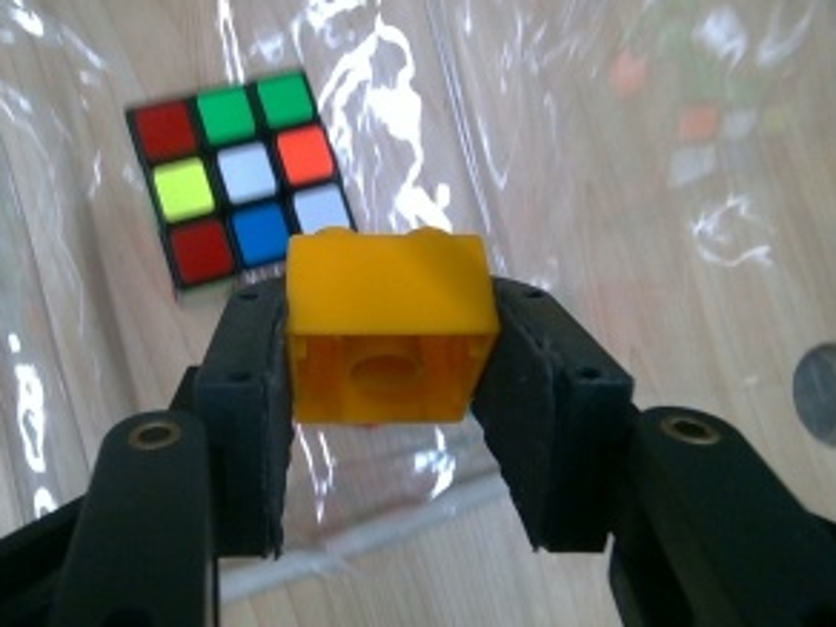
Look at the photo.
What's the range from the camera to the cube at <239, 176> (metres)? Roughly 0.180 metres from the viewpoint.
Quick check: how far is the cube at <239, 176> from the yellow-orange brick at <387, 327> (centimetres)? My estimate is 10.3 centimetres.
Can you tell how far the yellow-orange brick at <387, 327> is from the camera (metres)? I'd estimate 0.091 metres.
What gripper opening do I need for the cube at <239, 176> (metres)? I'd put it at 0.054 metres.
